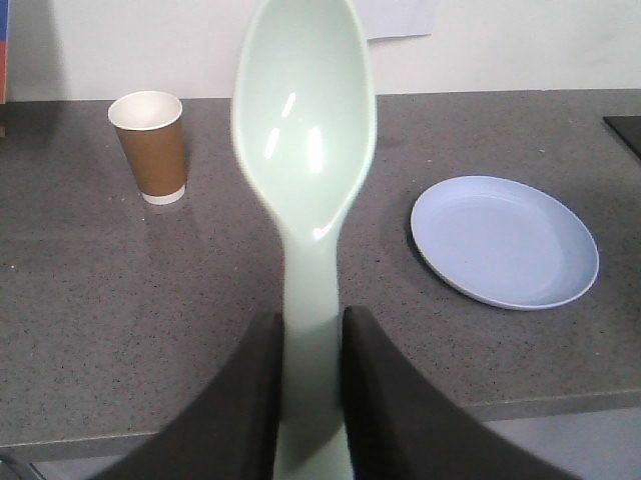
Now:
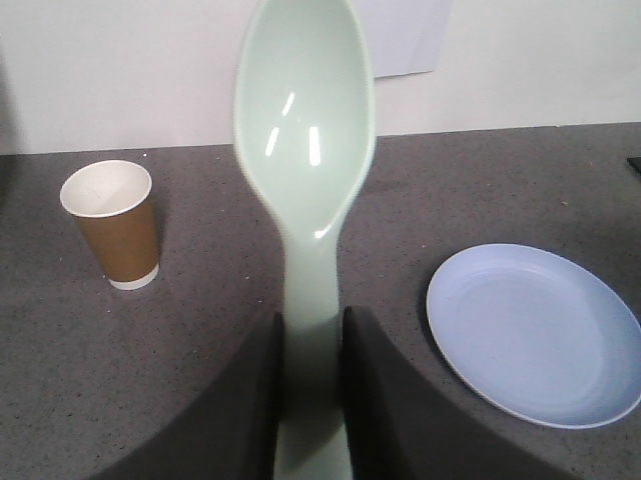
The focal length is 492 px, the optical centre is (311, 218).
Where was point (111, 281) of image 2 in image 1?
[145, 195]
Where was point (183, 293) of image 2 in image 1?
[205, 208]
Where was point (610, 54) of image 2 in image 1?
[589, 23]
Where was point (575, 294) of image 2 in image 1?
[541, 218]
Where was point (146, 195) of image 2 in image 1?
[178, 117]
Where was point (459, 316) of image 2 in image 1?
[439, 231]
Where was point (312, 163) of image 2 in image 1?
moved
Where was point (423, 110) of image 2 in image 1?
[420, 71]
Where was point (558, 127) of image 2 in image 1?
[543, 91]
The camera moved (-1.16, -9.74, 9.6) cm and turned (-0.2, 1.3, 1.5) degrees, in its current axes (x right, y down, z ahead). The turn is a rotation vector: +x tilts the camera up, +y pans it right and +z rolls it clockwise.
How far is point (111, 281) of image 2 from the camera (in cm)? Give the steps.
In image 1: (145, 195)
Lens distortion: small
Corrected for the turn = (145, 195) rotated by (0.2, -1.3, -1.5) degrees = (132, 198)
Disparity in y = 198 − 281 = -83 px
Pixels from centre = 198 − 218 = -20 px
Depth = (focal length × move down − pixels from centre × move ahead) ÷ disparity = (492 × (-9.74) − (-20) × 9.6) ÷ (-83) = (-4792.08 − (-192)) ÷ (-83) = -4600.08 ÷ (-83) = 55.4 cm
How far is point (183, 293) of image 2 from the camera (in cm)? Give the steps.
In image 1: (205, 208)
Lens distortion: small
Corrected for the turn = (205, 208) rotated by (0.2, -1.3, -1.5) degrees = (193, 209)
Disparity in y = 209 − 293 = -84 px
Pixels from centre = 209 − 218 = -9 px
Depth = (focal length × move down − pixels from centre × move ahead) ÷ disparity = (492 × (-9.74) − (-9) × 9.6) ÷ (-84) = (-4792.08 − (-86.4)) ÷ (-84) = -4705.68 ÷ (-84) = 56.0 cm
